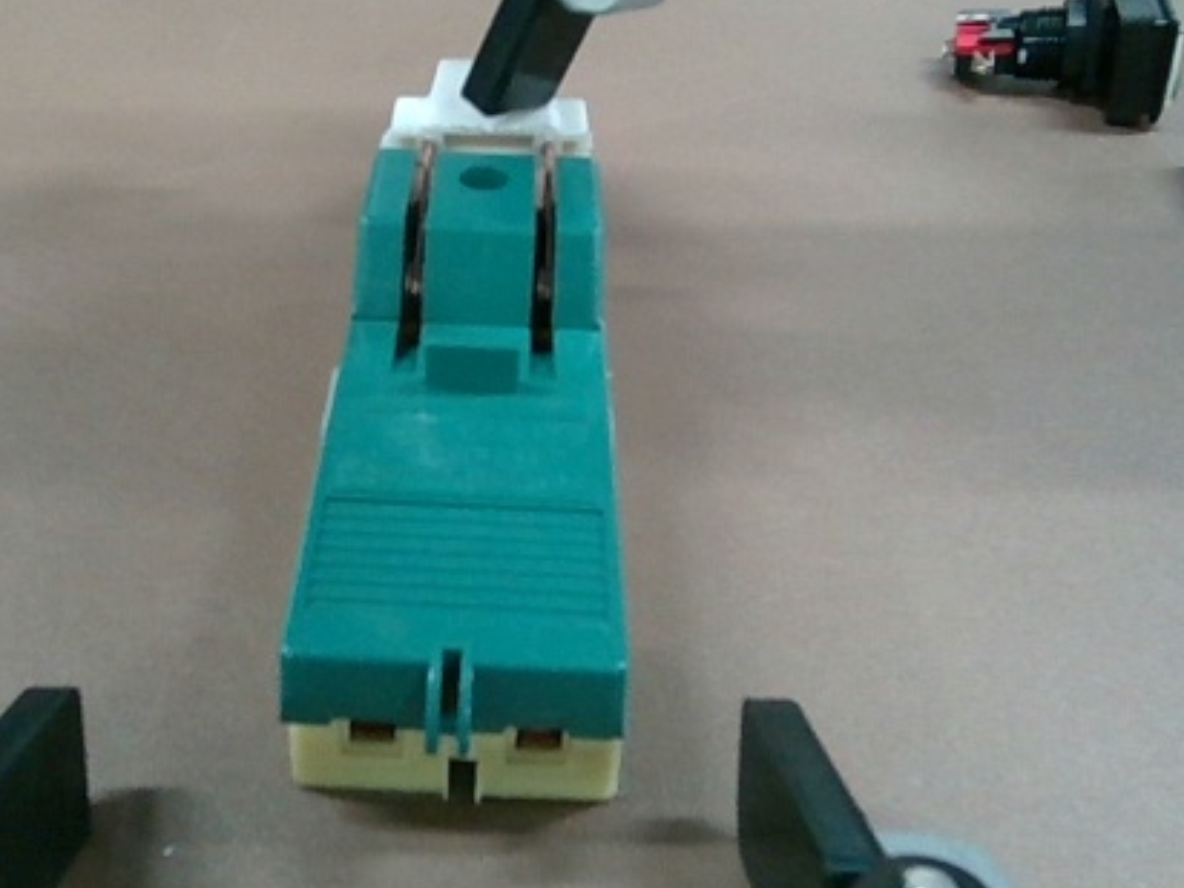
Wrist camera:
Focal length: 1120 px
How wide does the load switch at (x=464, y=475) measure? It measures about 4.3cm.
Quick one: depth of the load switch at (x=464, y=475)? About 15.9cm.
